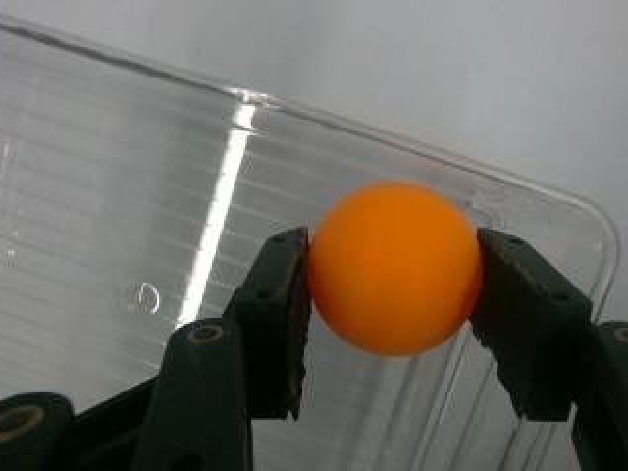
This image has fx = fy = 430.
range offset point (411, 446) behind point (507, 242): 3.0 inches
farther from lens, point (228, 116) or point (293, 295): point (228, 116)
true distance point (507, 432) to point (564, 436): 0.8 inches
